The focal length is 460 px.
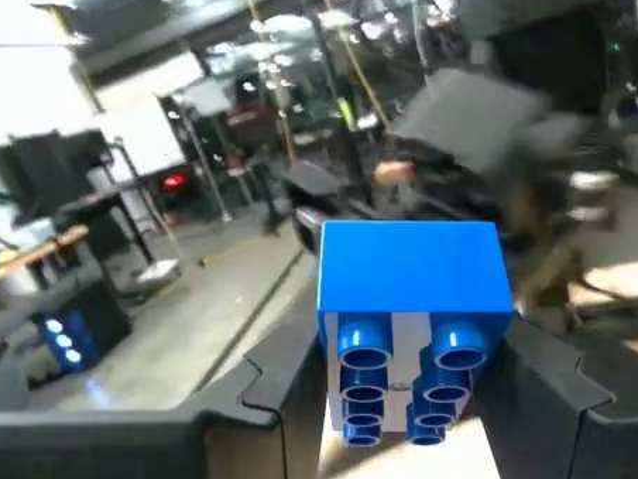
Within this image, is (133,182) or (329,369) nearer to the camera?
(329,369)

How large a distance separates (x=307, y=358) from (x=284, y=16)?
420.0 centimetres

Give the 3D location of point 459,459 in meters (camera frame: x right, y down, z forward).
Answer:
(0.147, 0.231, 0.465)

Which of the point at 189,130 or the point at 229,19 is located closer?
the point at 229,19

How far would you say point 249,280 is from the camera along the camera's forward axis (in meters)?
3.70

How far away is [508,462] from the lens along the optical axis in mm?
77

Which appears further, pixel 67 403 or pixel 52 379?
pixel 52 379

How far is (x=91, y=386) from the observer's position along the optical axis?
2958mm

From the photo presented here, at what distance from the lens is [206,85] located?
4245 millimetres

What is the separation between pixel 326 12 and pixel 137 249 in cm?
280.5

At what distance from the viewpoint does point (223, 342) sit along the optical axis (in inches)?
112.68

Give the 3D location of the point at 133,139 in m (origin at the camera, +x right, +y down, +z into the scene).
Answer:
(-1.689, -0.917, 4.311)

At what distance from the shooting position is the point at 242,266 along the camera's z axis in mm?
4110

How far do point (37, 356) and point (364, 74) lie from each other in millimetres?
3295

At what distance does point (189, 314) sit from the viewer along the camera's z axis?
3.48m

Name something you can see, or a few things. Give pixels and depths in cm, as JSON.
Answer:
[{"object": "blue block", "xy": [412, 317], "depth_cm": 7.3}]

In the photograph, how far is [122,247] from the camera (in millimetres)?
4096

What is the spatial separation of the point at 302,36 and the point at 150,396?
296.9 centimetres
